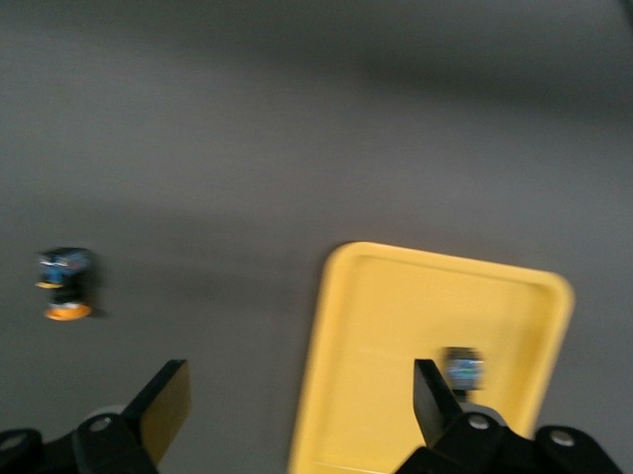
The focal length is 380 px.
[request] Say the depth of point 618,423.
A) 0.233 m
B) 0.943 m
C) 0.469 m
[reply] C
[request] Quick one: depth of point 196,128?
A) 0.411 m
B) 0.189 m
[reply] A
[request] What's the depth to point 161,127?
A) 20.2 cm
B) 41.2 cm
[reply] B
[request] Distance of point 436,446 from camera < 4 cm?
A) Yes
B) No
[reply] B
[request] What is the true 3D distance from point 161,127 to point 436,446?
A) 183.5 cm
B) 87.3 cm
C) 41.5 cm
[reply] C
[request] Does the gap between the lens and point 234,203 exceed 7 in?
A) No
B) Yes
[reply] B
